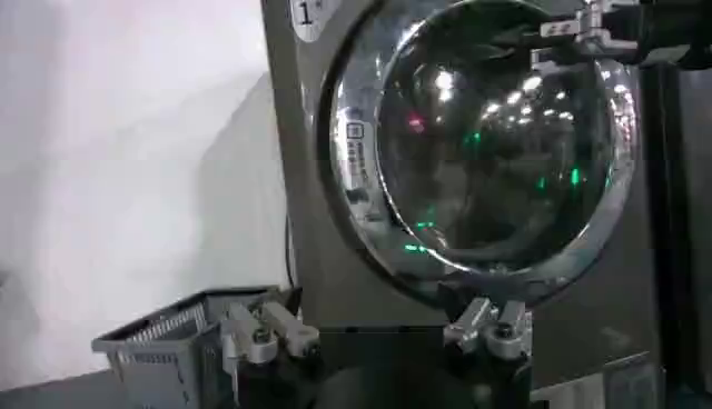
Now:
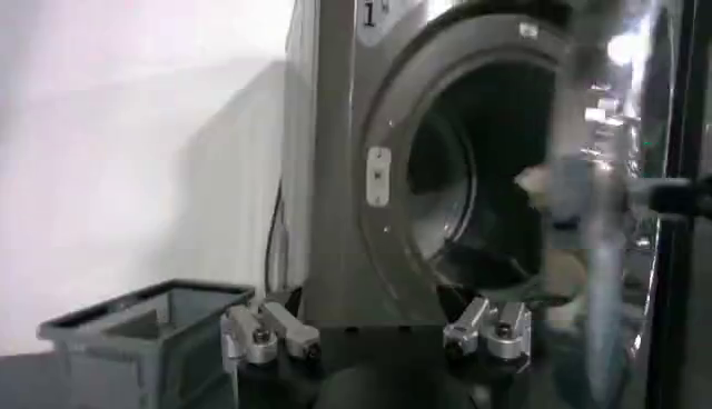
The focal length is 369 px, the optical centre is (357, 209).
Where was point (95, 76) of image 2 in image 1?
[107, 120]
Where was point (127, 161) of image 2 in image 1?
[148, 191]
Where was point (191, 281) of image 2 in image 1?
[222, 288]
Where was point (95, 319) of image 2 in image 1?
[140, 330]
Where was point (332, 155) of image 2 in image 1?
[296, 148]
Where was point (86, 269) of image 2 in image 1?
[132, 292]
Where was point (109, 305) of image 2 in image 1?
[151, 317]
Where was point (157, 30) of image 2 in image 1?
[152, 68]
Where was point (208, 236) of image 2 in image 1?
[231, 245]
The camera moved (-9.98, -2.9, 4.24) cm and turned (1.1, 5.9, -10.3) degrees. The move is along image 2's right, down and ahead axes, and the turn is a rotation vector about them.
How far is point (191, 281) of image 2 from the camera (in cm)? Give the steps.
In image 1: (222, 288)
Lens distortion: small
With the camera's turn undone = (222, 288) rotated by (-1.1, -5.9, 10.3) degrees = (163, 269)
Shift in x = 163 - 191 = -28 px
Pixels from centre = 163 - 357 = -194 px
Depth = (focal length * move right - pixels from centre * move ahead) / shift = (369 * (-9.98) - (-194) * 4.24) / (-28) = (-3682.62 - (-822.56)) / (-28) = -2860.06 / (-28) = 102.1 cm
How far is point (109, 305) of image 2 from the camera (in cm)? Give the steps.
In image 1: (151, 317)
Lens distortion: small
With the camera's turn undone = (151, 317) rotated by (-1.1, -5.9, 10.3) degrees = (78, 287)
Shift in x = 78 - 109 = -31 px
Pixels from centre = 78 - 357 = -279 px
Depth = (focal length * move right - pixels from centre * move ahead) / shift = (369 * (-9.98) - (-279) * 4.24) / (-31) = (-3682.62 - (-1182.96)) / (-31) = -2499.66 / (-31) = 80.6 cm
